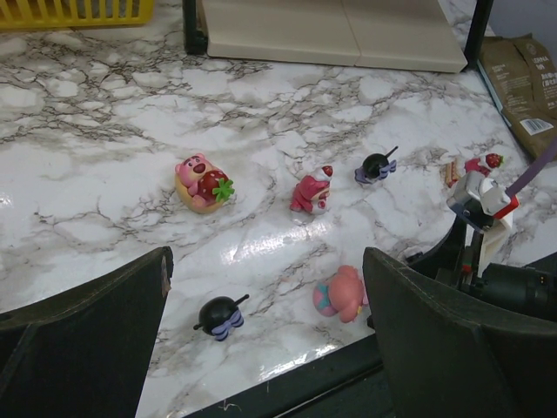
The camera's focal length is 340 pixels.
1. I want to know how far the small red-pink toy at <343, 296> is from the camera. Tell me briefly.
Close to 345mm.
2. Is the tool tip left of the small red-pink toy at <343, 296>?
Yep
